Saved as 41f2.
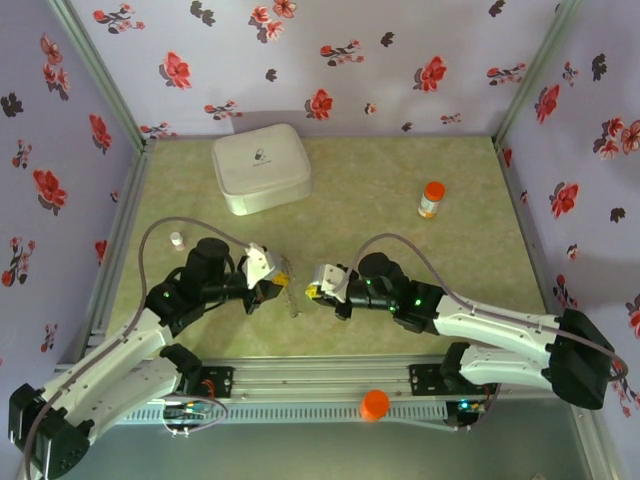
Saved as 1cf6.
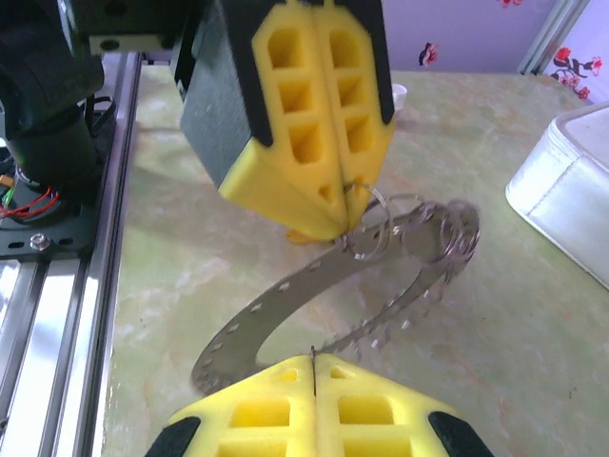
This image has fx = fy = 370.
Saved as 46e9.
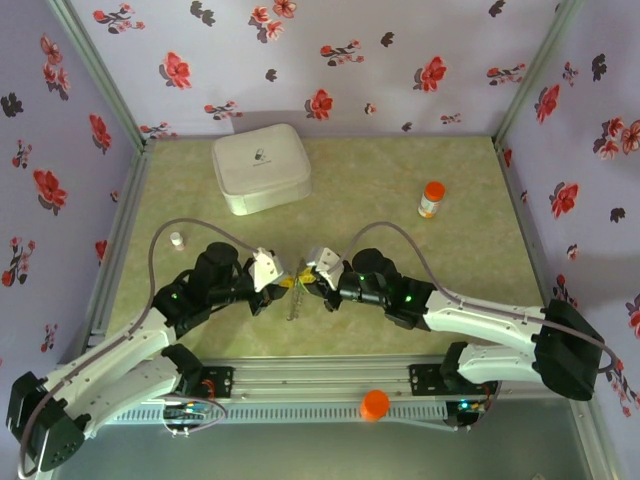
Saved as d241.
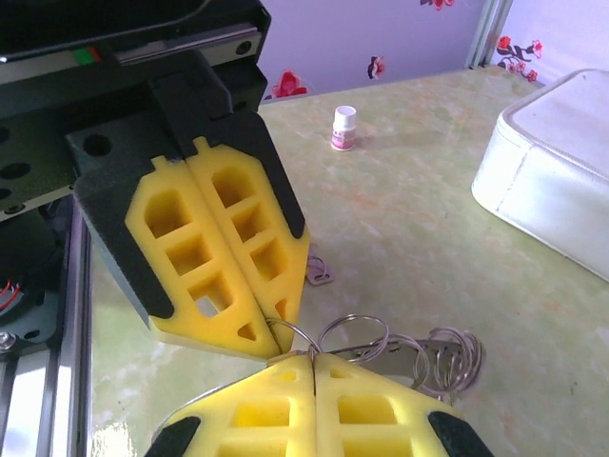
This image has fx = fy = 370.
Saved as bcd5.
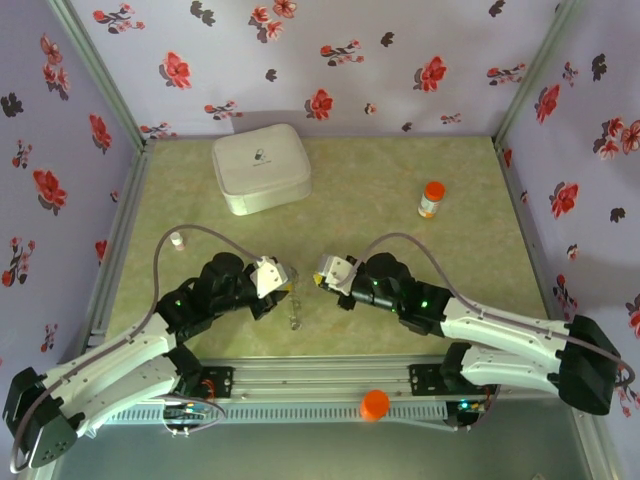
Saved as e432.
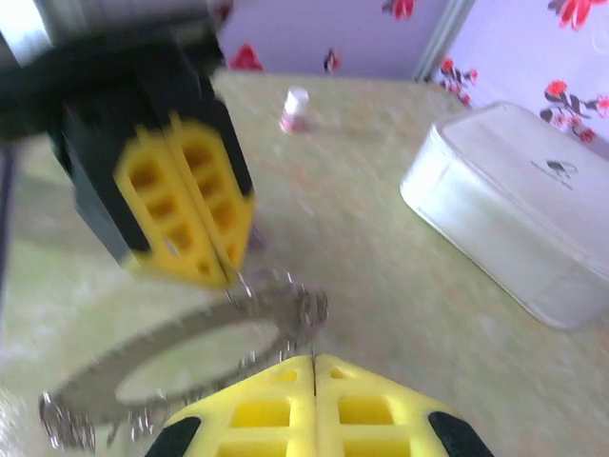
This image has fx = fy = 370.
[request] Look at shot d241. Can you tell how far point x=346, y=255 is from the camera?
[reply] about 0.36 m
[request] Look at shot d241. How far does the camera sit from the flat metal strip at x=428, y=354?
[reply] about 0.29 m
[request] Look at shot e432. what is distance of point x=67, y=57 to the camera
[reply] about 0.10 m
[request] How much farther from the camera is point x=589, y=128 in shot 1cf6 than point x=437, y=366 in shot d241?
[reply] 0.09 m
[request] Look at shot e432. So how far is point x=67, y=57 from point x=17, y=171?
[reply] about 0.32 m
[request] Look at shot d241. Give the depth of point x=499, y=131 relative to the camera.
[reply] about 0.37 m
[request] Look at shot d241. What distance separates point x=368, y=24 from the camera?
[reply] about 0.64 m
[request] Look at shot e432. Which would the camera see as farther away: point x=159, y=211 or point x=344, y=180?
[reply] point x=344, y=180
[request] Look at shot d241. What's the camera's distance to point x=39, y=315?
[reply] about 0.30 m
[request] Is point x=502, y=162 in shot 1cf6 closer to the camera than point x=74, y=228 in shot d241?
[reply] no
